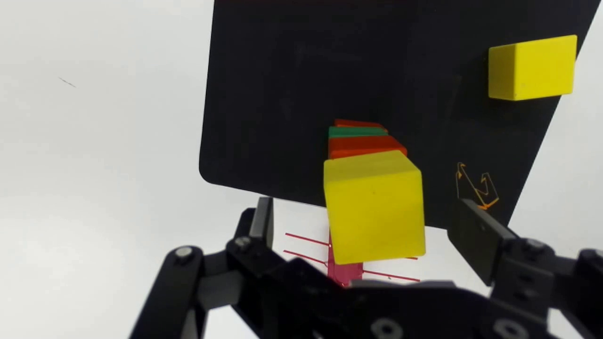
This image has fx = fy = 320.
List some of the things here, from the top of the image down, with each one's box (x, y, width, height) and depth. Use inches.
black mat: [199, 0, 401, 228]; 13.8 in
yellow block: [489, 35, 88, 66]; 11.1 in
red block: [334, 119, 53, 13]; 13.2 in
green block: [328, 127, 60, 11]; 11.0 in
red block: [329, 136, 78, 23]; 8.8 in
yellow block: [324, 150, 101, 115]; 6.6 in
red block: [327, 235, 37, 52]; 15.4 in

